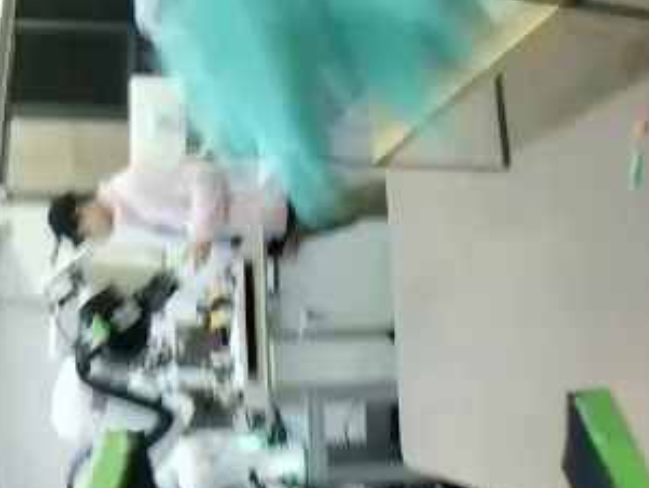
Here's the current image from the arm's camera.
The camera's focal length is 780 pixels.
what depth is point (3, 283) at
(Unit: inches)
Point (3, 283) sits about 218.2 inches away.
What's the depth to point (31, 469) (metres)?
I'd estimate 5.611 metres.
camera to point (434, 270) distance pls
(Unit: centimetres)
Looks like 107.3 centimetres.
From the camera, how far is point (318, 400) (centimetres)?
About 244.3 centimetres from the camera.
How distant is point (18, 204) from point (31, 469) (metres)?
Roughly 2.069 metres in a straight line.
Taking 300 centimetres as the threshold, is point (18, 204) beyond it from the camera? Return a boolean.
True
